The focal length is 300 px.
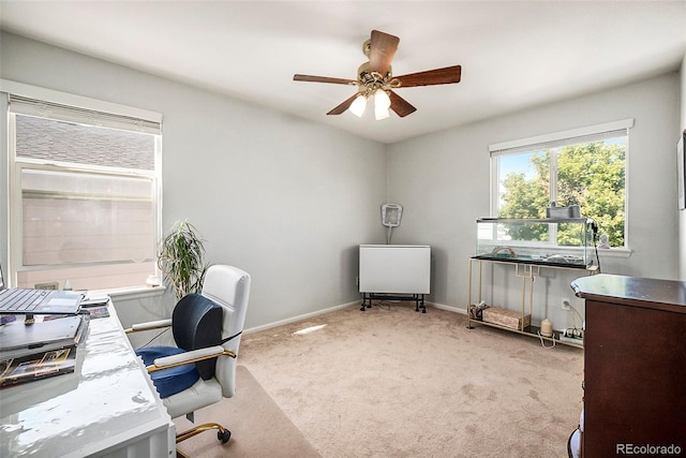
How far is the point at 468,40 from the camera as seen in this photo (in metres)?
2.15

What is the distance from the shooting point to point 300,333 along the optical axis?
131 inches

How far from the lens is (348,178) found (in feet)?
14.4

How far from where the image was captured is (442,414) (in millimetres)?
1910

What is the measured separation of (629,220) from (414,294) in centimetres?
242

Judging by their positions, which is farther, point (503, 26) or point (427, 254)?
point (427, 254)

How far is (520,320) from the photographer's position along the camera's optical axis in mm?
3158

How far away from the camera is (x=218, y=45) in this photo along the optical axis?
222 centimetres

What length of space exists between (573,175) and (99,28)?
172 inches

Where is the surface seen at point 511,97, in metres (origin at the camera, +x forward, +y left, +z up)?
(3.09, -1.74, 1.36)

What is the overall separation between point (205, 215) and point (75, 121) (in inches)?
46.5

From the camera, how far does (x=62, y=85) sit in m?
2.27

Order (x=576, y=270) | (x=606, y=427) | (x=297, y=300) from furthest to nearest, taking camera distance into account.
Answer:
(x=297, y=300)
(x=576, y=270)
(x=606, y=427)

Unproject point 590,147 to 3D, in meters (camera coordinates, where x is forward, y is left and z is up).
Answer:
(3.10, -2.55, 0.84)

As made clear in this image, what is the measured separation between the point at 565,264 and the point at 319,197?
110 inches

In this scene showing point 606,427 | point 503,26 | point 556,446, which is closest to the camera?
point 606,427

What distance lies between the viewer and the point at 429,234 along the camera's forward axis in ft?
14.5

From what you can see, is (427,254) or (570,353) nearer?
(570,353)

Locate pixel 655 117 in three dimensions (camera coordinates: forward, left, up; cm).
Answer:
(268, -279, 100)

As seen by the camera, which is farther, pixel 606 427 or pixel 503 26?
pixel 503 26

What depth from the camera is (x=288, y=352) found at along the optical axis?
112 inches

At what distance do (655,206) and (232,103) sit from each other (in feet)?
13.6

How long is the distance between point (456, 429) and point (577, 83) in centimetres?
311
